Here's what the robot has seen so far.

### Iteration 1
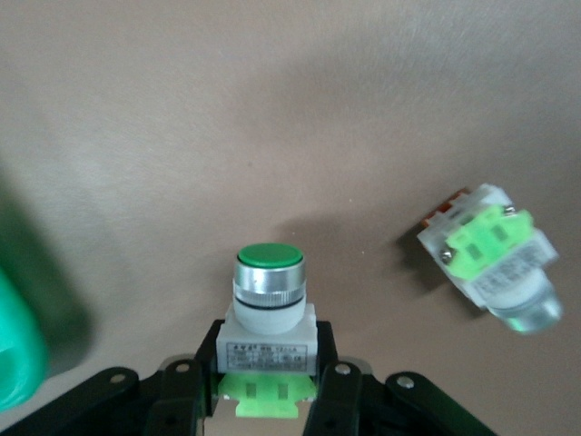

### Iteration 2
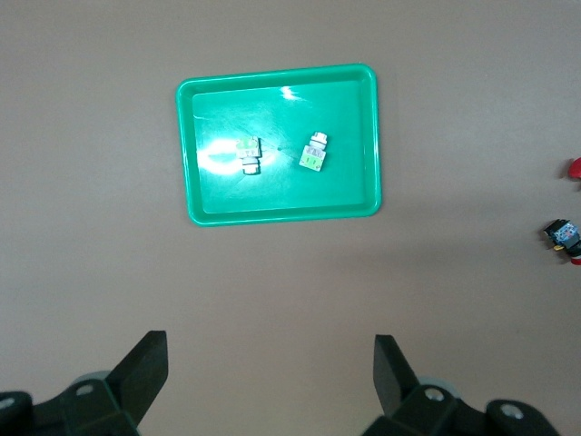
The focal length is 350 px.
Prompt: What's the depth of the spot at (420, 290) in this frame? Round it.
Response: The camera is 65 cm from the spot at (420, 290).

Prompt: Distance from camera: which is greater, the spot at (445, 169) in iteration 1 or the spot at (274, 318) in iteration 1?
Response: the spot at (445, 169) in iteration 1

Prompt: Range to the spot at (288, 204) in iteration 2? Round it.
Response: The depth is 64 cm.

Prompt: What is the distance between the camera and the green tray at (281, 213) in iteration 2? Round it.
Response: The depth is 63 cm.

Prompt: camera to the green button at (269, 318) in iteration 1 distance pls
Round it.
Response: 13 cm, roughly.

